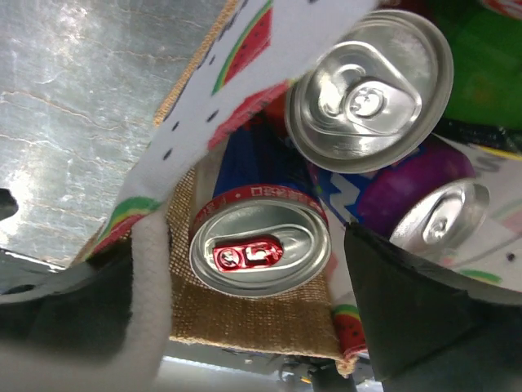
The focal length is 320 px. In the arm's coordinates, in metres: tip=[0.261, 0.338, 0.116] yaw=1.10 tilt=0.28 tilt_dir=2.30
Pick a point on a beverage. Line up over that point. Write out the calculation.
Beverage: pixel (259, 249)
Spot straight below the gripper: (257, 233)
Error right in the image ≈ -0.001 m
Error up in the image ≈ 0.021 m (measured parallel to the ground, though from here the point appears below the landing spot)
Image right, in the arm's axes = (cos(yaw), sin(yaw)) = (cos(1.10), sin(1.10)) = (0.454, 0.891)
Image up, in the arm's axes = (-sin(yaw), cos(yaw)) = (-0.891, 0.454)
Move = error right × image right + error up × image up = -0.001 × (0.454, 0.891) + 0.021 × (-0.891, 0.454) = (-0.019, 0.009) m
New position = tip + move = (0.261, 0.338) + (-0.019, 0.009) = (0.242, 0.347) m
Length of the move = √((-0.019)² + 0.009²) = 0.021 m
Lined up to begin with (within 0.02 m)? 0.021 ≥ 0.02, so no
